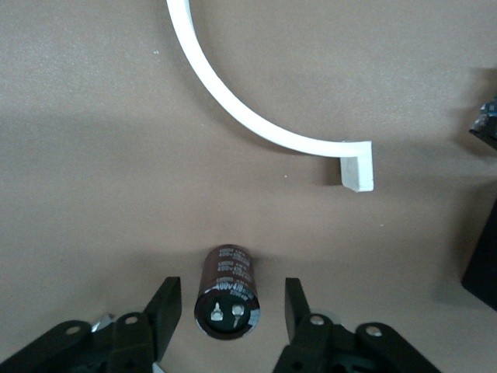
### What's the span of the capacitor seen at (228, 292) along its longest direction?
About 0.052 metres.

